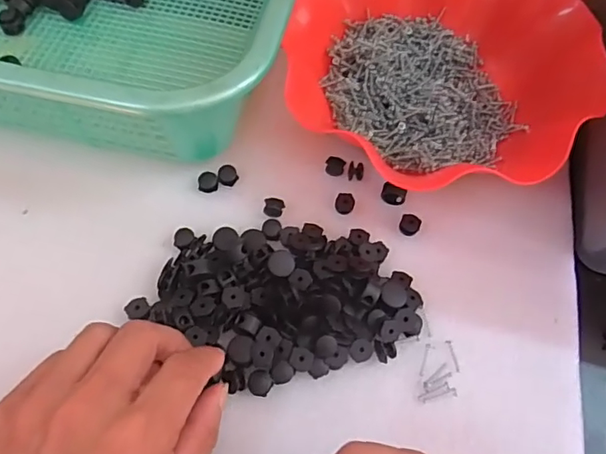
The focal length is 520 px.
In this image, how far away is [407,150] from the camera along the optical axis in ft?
1.161

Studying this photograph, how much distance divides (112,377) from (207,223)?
130mm

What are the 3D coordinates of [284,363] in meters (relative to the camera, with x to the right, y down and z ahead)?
(-0.011, 0.079, 0.303)

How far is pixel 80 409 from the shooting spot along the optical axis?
0.215 metres

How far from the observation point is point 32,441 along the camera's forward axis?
0.711 feet

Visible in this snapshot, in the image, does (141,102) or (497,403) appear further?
(497,403)

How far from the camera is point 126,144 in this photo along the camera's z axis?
342 mm

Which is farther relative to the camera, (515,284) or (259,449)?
(515,284)

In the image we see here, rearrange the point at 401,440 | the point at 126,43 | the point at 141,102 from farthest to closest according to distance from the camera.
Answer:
the point at 126,43 > the point at 401,440 > the point at 141,102

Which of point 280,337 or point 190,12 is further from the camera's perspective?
point 190,12

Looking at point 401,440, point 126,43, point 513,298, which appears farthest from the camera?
point 126,43

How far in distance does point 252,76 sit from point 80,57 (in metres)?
0.204

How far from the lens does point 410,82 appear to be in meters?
0.373

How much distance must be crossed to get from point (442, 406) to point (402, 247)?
0.100m

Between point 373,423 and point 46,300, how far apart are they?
0.209 m

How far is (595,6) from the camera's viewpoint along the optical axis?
415 millimetres

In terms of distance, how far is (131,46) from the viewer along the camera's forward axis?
0.417m

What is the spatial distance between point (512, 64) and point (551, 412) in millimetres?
254

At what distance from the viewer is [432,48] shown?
402 millimetres

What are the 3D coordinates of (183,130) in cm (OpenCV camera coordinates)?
(-7.6, -6.2, 32.8)

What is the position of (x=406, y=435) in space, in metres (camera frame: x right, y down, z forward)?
(0.058, 0.117, 0.298)

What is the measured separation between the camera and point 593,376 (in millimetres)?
320

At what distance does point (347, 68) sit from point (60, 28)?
23.9 centimetres
